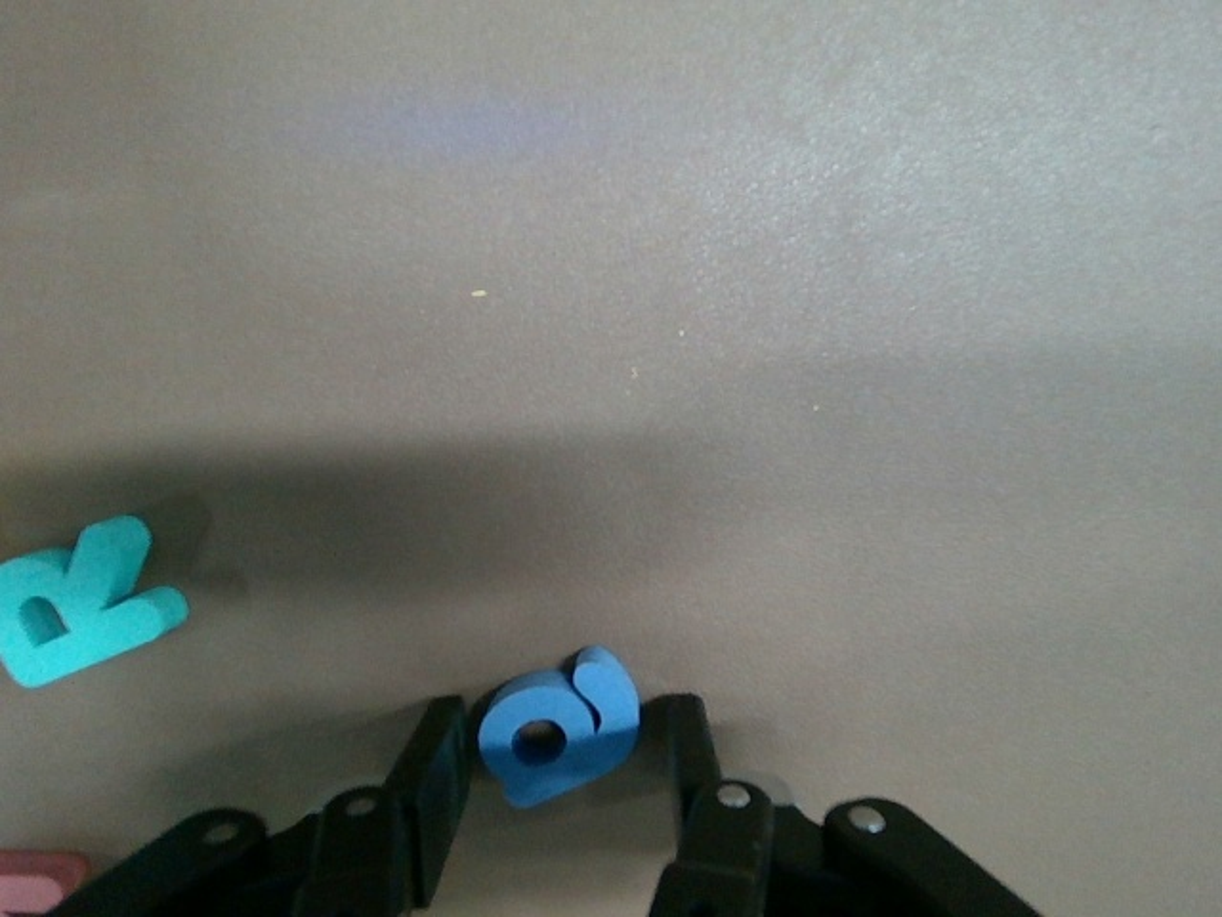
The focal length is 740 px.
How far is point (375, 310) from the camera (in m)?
0.143
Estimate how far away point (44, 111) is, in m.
0.138
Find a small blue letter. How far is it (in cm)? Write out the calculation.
Location: (556, 721)
Endpoints: (481, 761), (637, 694)
Size in pixels = √((637 − 481)² + (761 − 694)²) = 170 px
Real size ≈ 3.5 cm
Depth = focal length × real size / size in pixels = 740 × 3.5 / 170 = 15.2 cm
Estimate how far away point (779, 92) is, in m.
0.136
